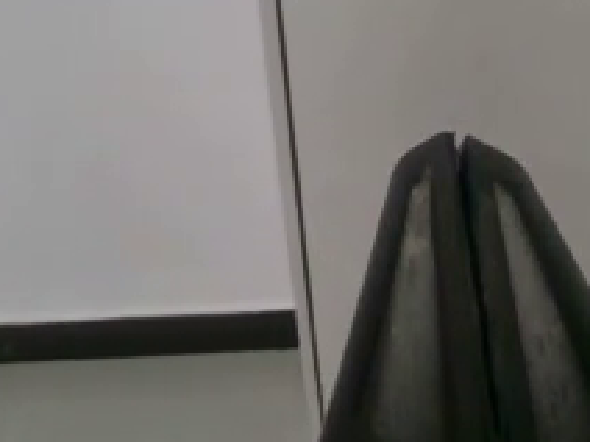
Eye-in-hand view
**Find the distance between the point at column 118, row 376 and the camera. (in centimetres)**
121.1 centimetres.

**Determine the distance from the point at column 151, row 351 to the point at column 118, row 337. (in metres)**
0.049 metres.

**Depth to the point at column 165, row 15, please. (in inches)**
34.0 inches.

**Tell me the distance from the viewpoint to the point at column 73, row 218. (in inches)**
41.5 inches.

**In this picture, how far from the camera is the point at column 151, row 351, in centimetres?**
121.7 centimetres.

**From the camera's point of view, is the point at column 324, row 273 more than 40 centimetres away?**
Yes.

